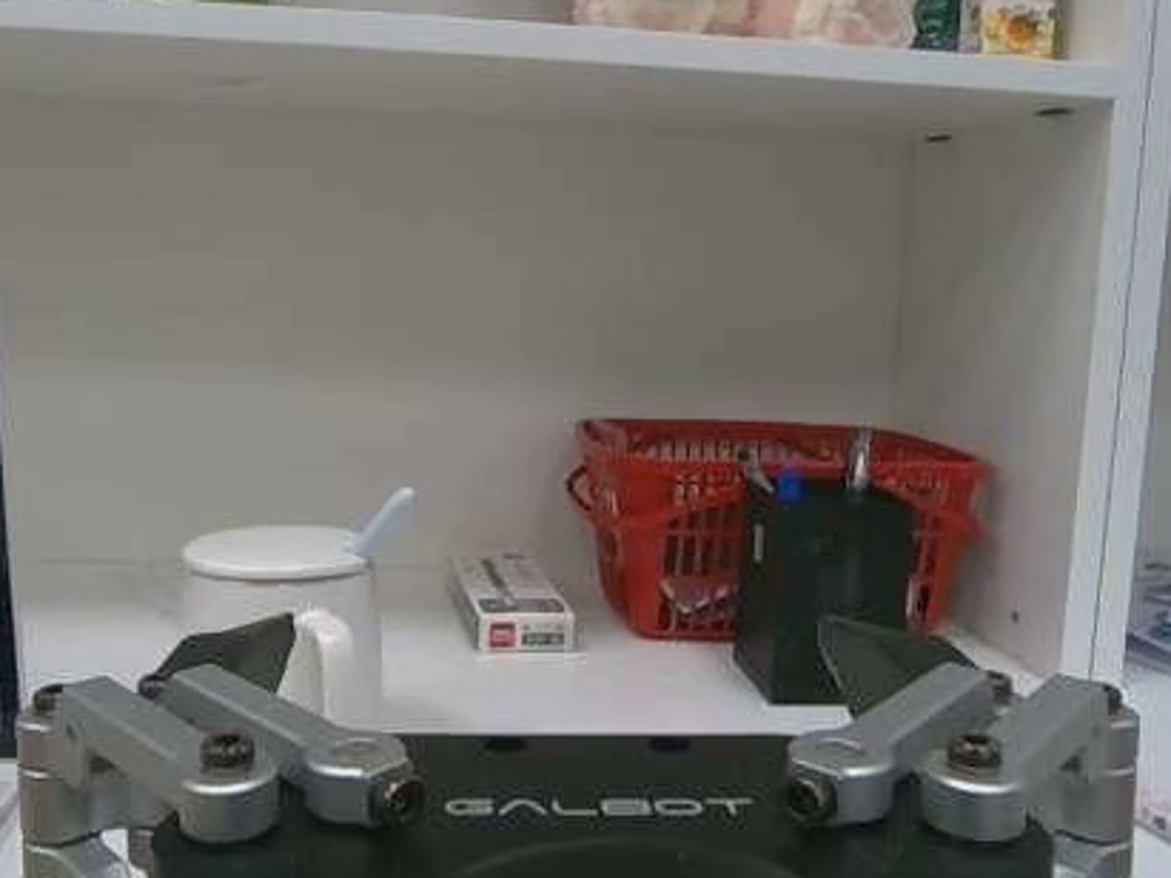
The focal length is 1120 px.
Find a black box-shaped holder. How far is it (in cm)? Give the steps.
Location: (824, 543)
Opposite edges: (742, 586), (907, 600)
Size in the image = √((907 − 742)² + (600 − 586)²) = 166 px
Real size ≈ 8.6 cm
Depth = focal length × real size / size in the image = 1120 × 8.6 / 166 = 58.0 cm
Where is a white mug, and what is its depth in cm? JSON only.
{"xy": [306, 574], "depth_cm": 45.7}
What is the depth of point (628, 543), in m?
0.675
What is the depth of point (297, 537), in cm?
50.7
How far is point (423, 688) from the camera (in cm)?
58.7
